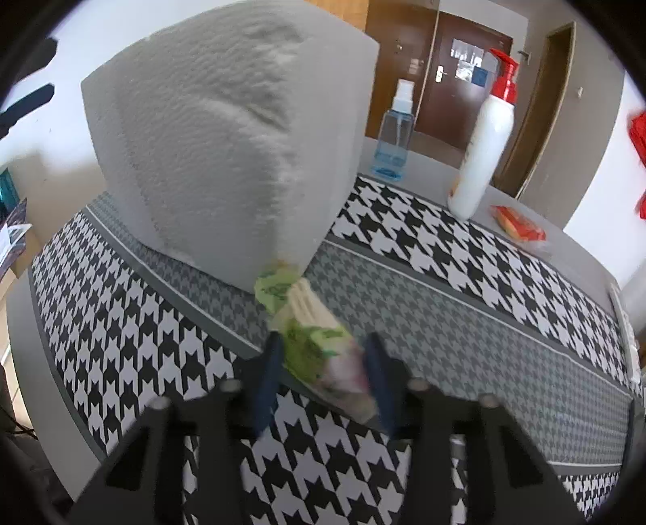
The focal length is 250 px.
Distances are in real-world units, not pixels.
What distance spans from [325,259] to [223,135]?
0.388ft

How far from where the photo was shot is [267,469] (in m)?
0.089

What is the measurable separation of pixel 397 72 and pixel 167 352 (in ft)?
8.186

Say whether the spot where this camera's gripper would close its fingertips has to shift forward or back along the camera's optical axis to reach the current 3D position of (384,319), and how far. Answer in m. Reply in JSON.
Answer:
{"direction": "forward", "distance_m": 0.021}

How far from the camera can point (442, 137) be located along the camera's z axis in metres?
2.868

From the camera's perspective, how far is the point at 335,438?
103mm

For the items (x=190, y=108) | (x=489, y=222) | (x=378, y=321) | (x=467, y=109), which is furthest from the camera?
(x=467, y=109)

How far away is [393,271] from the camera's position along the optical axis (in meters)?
0.176

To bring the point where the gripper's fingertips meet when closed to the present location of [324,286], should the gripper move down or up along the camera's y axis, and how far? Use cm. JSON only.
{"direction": "up", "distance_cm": 2.9}

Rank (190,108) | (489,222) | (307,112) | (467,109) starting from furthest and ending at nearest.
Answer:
(467,109) → (489,222) → (307,112) → (190,108)

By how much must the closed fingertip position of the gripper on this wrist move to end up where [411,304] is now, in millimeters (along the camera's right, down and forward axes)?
(58, -17, 30)

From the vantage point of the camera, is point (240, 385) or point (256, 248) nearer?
point (240, 385)

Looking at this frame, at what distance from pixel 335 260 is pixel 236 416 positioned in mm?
131

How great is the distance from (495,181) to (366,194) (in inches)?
111.07

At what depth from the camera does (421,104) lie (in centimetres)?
267.6

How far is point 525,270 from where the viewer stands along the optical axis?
0.646 ft

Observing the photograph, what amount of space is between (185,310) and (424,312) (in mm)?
158

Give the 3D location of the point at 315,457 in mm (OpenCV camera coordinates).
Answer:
(-4, 88, 96)

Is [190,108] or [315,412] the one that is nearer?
[190,108]

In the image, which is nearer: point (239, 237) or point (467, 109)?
point (239, 237)

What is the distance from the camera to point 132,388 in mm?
101

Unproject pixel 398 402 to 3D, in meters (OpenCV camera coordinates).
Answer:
(0.025, 0.042, 0.072)

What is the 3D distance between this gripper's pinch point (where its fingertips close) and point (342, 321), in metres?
0.023

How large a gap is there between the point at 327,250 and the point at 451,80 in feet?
12.167

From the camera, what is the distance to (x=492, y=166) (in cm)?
18.5

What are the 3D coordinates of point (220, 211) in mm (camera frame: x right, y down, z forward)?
(-46, -28, 101)

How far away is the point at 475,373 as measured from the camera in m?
0.128
